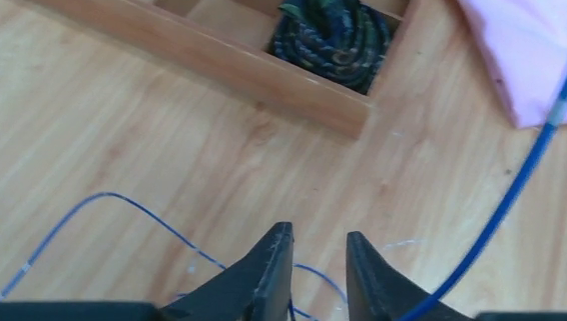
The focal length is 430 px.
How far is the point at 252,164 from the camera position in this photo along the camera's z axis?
317mm

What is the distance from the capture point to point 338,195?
31.0 centimetres

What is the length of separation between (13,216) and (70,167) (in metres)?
0.045

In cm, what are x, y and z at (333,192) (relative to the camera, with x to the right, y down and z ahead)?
(3.7, 2.3, 31.1)

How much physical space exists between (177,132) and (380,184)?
0.155 metres

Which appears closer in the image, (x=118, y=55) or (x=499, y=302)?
(x=499, y=302)

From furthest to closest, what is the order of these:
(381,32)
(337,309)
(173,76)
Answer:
1. (173,76)
2. (381,32)
3. (337,309)

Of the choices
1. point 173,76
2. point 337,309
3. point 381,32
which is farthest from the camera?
point 173,76

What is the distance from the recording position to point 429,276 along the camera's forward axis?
0.935ft

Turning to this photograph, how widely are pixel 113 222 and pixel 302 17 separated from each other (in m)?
0.188

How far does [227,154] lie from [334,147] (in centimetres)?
8.1

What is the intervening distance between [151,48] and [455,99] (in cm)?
25.1

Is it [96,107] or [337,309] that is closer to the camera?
[337,309]

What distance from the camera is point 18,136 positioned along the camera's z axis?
315 mm

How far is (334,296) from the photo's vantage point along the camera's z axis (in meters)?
0.275

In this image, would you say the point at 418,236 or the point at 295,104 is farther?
the point at 295,104

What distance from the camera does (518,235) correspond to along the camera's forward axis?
303 mm

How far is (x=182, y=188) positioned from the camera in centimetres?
30.4

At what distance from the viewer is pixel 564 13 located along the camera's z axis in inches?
14.87

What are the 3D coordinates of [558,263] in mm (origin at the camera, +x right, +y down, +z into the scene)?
(202, 75, 295)

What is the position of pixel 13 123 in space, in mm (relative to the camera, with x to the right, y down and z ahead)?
(-189, -25, 319)

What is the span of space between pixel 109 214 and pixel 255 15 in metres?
0.205

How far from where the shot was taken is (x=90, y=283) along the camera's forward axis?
0.888ft
